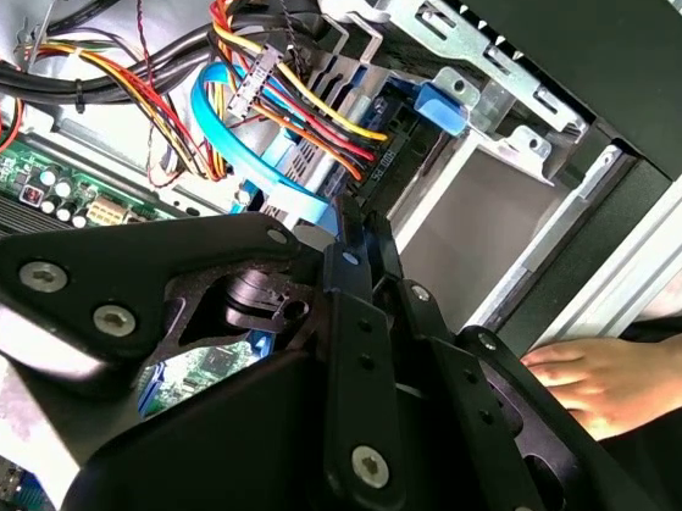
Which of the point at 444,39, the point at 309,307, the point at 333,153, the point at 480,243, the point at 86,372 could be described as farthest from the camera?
the point at 480,243

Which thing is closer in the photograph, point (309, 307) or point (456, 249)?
point (309, 307)

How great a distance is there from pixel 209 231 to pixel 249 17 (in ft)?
0.491

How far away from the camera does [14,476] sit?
0.336 metres

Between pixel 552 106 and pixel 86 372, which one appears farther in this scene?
pixel 552 106

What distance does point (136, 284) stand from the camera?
77 millimetres

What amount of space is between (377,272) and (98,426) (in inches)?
3.31

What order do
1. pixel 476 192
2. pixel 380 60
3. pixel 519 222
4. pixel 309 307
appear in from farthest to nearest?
pixel 476 192, pixel 519 222, pixel 380 60, pixel 309 307

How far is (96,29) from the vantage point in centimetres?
24.1

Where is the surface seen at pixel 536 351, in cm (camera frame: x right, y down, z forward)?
(17.1, 8.5, 42.8)

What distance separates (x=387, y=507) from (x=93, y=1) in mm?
290

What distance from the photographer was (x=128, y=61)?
251 mm

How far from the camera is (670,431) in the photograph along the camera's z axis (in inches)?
20.39

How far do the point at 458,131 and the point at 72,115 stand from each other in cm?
22.8

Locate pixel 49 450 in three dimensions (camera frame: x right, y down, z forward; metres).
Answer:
(-0.040, 0.027, 0.063)

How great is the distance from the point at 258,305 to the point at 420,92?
9.1 centimetres

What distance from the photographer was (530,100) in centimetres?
15.3

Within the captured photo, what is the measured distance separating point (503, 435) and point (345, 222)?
0.250 feet

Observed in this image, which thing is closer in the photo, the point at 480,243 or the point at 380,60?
the point at 380,60

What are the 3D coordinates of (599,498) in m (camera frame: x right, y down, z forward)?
(0.045, 0.043, 0.085)

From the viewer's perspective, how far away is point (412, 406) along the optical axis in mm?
91

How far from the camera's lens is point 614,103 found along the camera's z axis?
0.154 metres

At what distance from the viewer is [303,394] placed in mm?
82
